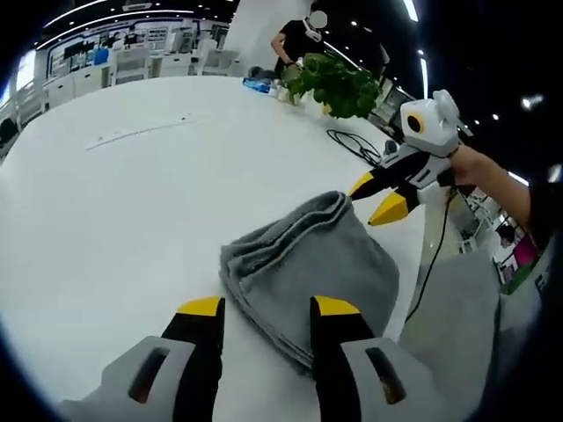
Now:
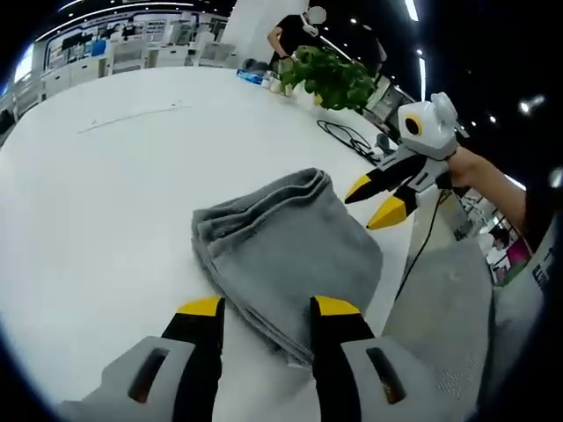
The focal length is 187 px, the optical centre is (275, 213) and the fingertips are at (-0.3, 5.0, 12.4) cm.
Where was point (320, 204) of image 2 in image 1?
[342, 228]
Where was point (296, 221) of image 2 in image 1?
[319, 247]
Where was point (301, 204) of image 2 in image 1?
[324, 229]
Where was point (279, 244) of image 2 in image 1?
[304, 270]
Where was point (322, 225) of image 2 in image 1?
[344, 248]
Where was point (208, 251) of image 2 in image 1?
[239, 287]
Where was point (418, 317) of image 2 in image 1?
[430, 332]
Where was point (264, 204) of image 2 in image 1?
[290, 233]
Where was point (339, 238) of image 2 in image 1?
[360, 260]
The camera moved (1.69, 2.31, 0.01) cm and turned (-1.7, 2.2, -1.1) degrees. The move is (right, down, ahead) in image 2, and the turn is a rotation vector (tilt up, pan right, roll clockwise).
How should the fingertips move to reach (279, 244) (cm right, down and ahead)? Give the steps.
Match in image 1: (304, 270)
Lens distortion: too large to triangulate
Estimated depth ≈ 16.9 cm
Right of the camera = (x - centre x) · depth / focal length = (279 - 275) · 16.9 / 187 = 0.4 cm
Down from the camera = (y - centre y) · depth / focal length = (244 - 213) · 16.9 / 187 = 2.8 cm
From the fingertips = (right, down, depth) - fingertips = (0.4, 2.8, 16.9) - (-0.3, 5.0, 12.4) = (0.7, -2.2, 4.5) cm
Between the fingers? no
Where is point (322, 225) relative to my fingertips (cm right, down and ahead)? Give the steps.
Match in image 1: (344, 248)
Lens distortion: too large to triangulate
Estimated depth ≈ 19.6 cm
Right of the camera ≈ 5.1 cm
Down from the camera ≈ 1.2 cm
From the fingertips = (right, down, depth) - fingertips = (5.1, 1.2, 19.6) - (-0.3, 5.0, 12.4) = (5.4, -3.8, 7.2) cm
Between the fingers? no
